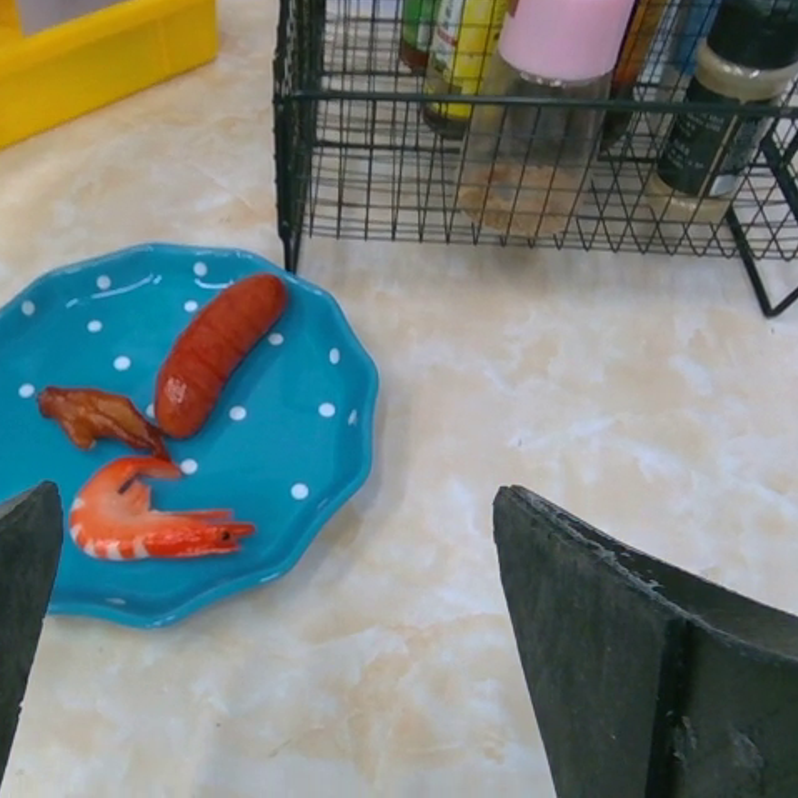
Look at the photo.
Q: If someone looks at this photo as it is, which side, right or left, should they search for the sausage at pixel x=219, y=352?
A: Left.
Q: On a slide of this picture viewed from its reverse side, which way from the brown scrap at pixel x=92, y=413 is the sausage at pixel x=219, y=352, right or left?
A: Left.
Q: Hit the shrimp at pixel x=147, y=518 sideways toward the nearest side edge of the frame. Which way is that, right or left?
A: Left.
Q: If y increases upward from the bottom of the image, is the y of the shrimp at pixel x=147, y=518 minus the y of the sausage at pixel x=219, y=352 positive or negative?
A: Negative.
